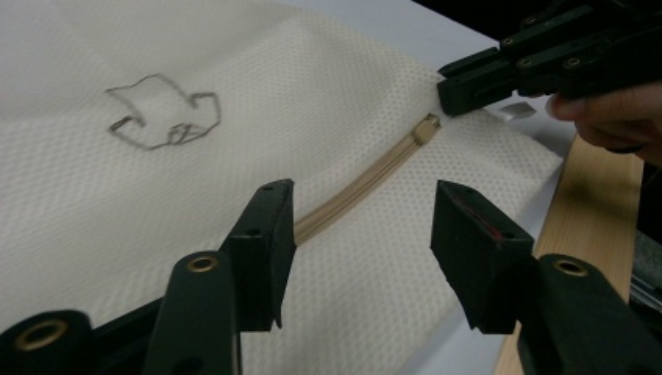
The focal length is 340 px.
What's the z-distance of point (536,41) from the camera? Give it in m. 0.208 m
So how far away from us is point (7,222) in this picture? Give it in m. 0.154 m
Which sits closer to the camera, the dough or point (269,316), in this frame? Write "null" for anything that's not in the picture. null
Give the pixel coordinates of the zipper. Write "null" for anything that's not in the picture. (359,183)
